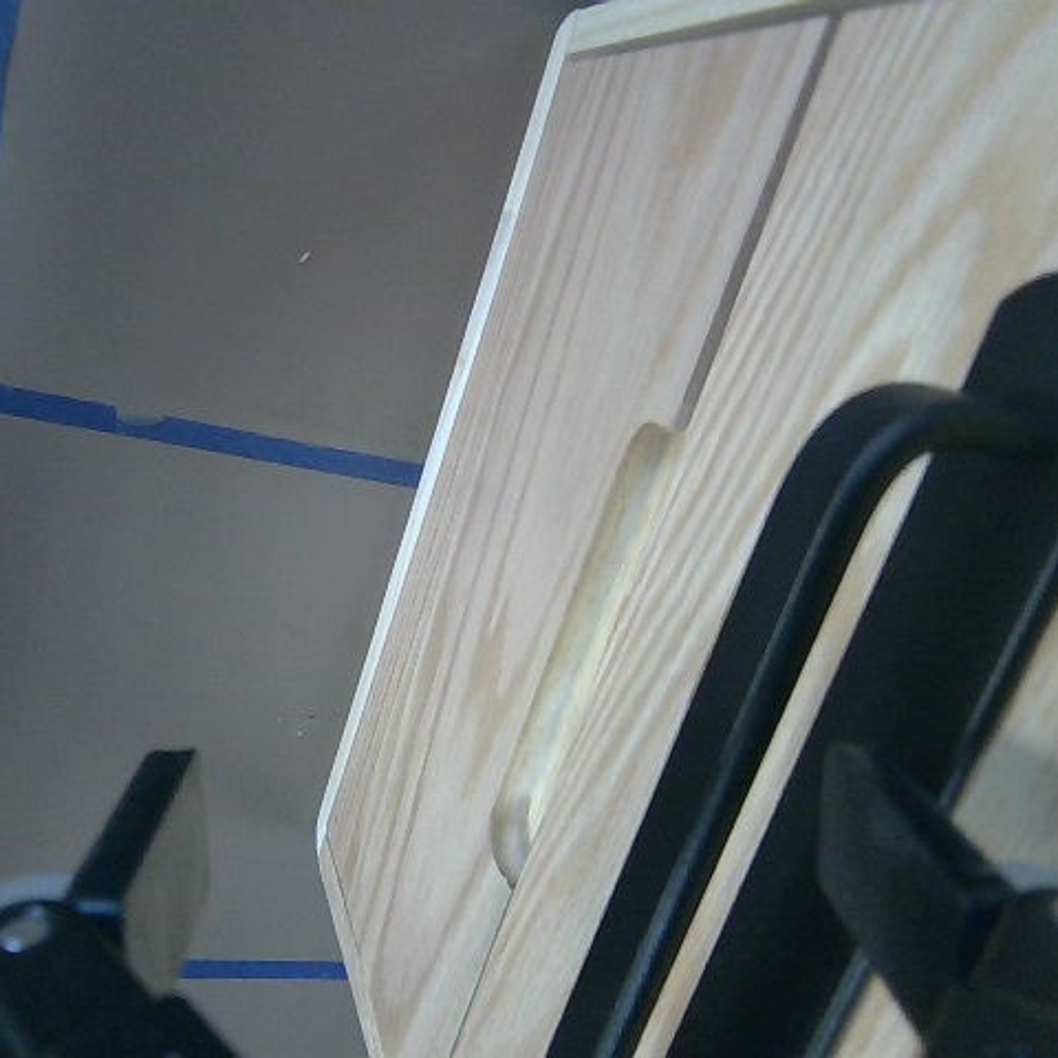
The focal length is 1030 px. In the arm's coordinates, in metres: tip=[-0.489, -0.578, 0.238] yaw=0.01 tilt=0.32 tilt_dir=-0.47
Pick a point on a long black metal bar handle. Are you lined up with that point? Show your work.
Long black metal bar handle: at (710, 730)
Spot straight below the gripper: (297, 418)
Error right in the picture: about 0.024 m
Error up in the picture: about 0.013 m, ignoring height (the point only appears below the landing spot because of the viewpoint)
Picture right, in the arm's axes = (cos(yaw), sin(yaw)) = (cos(0.01), sin(0.01)) = (1.000, 0.010)
Picture up, in the arm's axes = (-sin(yaw), cos(yaw)) = (-0.010, 1.000)
Move = error right * picture right + error up * picture up = 0.024 * (1.000, 0.010) + 0.013 * (-0.010, 1.000) = (0.024, 0.013) m
New position = tip + move = (-0.489, -0.578) + (0.024, 0.013) = (-0.465, -0.565) m
Length of the move = sqrt(0.024^2 + 0.013^2) = 0.027 m
Lined up (within 0.02 m)? 0.027 >= 0.02, so no
